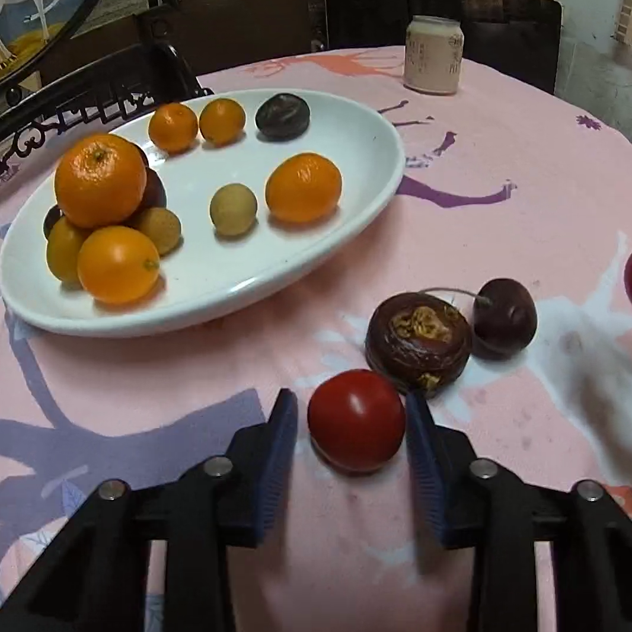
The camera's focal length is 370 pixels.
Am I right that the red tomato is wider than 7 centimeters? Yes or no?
No
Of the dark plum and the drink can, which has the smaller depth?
dark plum
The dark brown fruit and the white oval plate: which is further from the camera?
white oval plate
